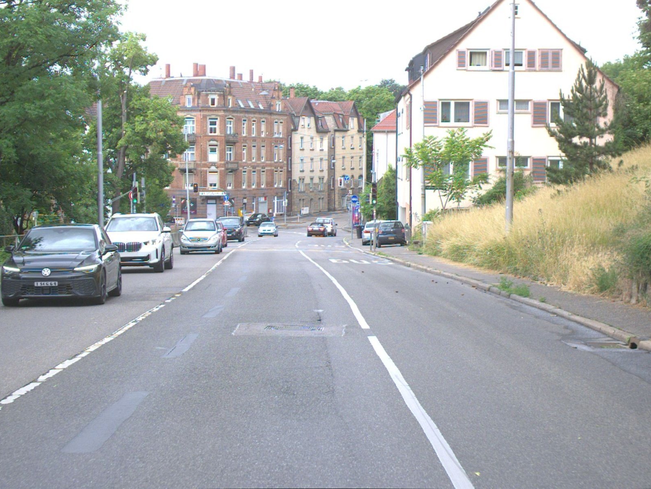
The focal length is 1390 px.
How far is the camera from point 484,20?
75.0 meters

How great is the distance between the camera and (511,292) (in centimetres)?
2897

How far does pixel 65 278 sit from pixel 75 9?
120 ft

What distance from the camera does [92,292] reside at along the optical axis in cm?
2466

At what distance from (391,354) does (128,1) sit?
4094 cm

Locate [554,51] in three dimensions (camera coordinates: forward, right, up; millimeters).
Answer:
(72691, 11943, 9996)

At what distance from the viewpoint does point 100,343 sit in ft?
55.1

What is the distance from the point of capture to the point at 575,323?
20653 millimetres

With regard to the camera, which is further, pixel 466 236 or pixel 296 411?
pixel 466 236

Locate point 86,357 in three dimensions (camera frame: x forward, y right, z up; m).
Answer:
(15.08, -2.60, -1.21)

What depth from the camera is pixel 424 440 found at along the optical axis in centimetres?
951

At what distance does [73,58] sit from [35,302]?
2856 cm

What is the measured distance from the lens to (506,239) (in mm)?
37027

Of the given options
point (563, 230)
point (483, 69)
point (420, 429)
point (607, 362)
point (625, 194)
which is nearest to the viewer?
point (420, 429)

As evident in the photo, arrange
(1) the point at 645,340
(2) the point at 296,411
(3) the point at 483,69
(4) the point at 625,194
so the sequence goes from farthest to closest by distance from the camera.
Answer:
(3) the point at 483,69
(4) the point at 625,194
(1) the point at 645,340
(2) the point at 296,411

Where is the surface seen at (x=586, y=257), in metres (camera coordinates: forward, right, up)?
(30.72, 5.73, -0.28)

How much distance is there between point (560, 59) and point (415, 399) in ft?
207

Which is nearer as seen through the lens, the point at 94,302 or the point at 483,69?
the point at 94,302

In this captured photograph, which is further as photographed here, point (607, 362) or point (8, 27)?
point (8, 27)

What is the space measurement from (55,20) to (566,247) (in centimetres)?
2450

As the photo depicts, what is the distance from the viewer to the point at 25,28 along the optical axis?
4851cm

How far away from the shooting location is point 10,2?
5253 cm

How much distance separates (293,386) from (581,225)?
22.4 m
